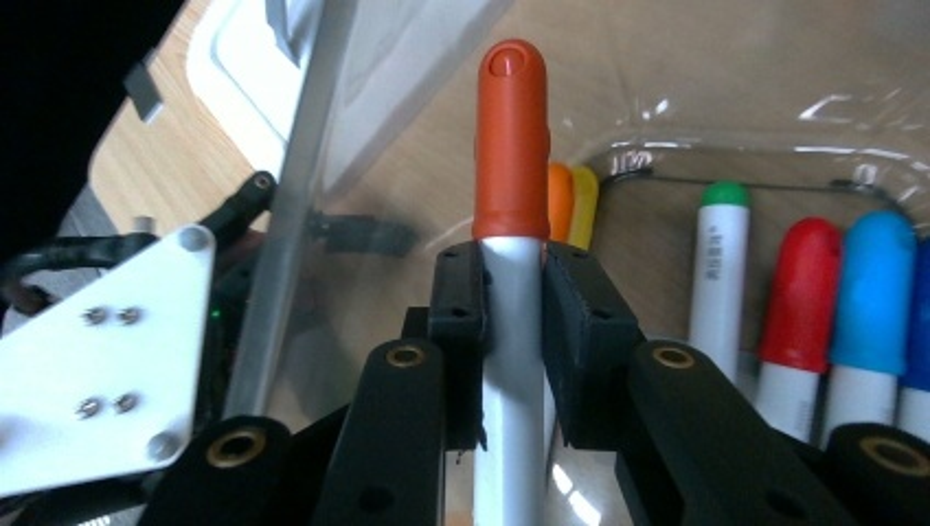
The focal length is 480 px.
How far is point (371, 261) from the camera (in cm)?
23.8
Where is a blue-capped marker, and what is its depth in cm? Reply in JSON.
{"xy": [871, 290], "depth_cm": 13.7}
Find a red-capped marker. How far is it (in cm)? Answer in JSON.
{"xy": [806, 290], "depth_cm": 14.4}
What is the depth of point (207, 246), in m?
0.13
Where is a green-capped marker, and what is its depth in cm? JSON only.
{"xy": [722, 268], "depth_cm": 15.6}
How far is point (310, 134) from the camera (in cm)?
9.2
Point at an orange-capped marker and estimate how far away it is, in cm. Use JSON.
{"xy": [512, 141], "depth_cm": 11.2}
